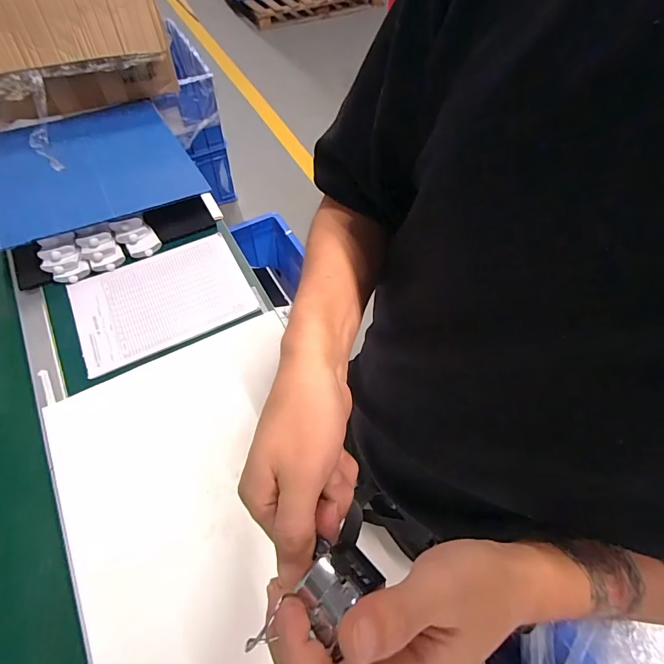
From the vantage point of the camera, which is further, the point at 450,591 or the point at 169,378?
the point at 169,378

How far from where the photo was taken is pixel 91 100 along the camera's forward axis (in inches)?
37.38

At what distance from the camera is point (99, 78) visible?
0.911 meters

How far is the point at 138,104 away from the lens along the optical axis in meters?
0.984

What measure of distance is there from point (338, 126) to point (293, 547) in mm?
312

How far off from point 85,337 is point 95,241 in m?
0.187

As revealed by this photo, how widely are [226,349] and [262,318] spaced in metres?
0.083

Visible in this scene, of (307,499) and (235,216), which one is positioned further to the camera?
(235,216)

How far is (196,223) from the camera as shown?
0.769 meters

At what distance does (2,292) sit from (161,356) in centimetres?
35.8

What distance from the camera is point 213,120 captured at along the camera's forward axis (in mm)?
1518

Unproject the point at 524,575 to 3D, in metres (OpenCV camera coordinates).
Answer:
(0.097, 0.123, 0.197)

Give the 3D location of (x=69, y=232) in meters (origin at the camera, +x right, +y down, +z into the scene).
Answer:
(-0.463, -0.176, 0.689)

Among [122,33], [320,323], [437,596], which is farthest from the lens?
[122,33]

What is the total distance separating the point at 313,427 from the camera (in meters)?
0.216

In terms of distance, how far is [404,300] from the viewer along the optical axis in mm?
327

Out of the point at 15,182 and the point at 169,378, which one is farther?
the point at 15,182

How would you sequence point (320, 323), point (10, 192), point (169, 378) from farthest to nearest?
point (10, 192) > point (169, 378) > point (320, 323)

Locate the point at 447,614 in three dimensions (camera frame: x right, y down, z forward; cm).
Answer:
(5.0, 12.1, 16.8)

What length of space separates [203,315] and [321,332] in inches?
18.76

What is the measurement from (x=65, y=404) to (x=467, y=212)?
616 mm

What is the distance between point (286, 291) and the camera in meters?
1.181

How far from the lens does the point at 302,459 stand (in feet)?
0.674
